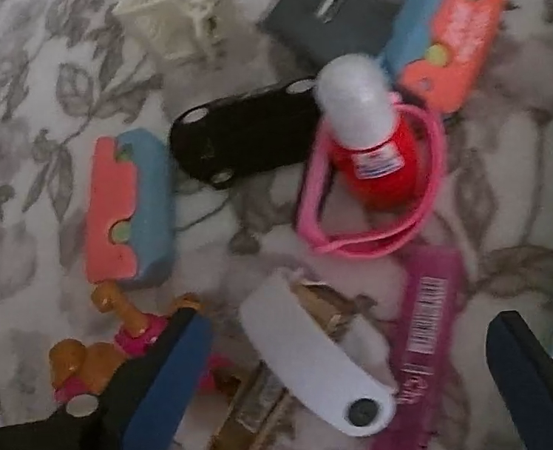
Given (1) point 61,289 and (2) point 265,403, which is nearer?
(2) point 265,403

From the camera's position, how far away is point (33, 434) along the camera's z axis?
7.2 cm

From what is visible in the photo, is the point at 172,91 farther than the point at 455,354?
Yes

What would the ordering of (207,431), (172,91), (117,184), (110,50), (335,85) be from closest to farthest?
(335,85) → (207,431) → (117,184) → (172,91) → (110,50)

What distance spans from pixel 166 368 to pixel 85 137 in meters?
0.187

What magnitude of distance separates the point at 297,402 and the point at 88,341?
0.105 meters

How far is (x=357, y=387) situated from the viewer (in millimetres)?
121

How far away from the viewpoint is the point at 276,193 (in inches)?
7.57

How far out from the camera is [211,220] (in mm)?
198

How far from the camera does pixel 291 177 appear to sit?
0.630ft

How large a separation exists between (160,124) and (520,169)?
0.172 metres

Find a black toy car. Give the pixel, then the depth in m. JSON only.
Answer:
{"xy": [246, 132], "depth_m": 0.176}

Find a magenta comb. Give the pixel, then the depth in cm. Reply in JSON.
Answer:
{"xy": [421, 362], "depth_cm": 14.5}

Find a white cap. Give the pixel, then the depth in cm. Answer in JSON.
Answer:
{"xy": [353, 97], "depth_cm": 11.2}

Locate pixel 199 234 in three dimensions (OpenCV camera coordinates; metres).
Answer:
(-0.034, 0.004, 0.198)

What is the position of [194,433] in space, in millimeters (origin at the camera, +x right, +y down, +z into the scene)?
(-36, 86, 173)

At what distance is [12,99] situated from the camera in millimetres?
280

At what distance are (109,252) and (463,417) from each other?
0.508ft

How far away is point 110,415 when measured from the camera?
0.079m

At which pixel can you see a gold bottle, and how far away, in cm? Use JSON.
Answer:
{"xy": [246, 424], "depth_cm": 14.3}

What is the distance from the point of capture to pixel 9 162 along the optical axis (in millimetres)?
259
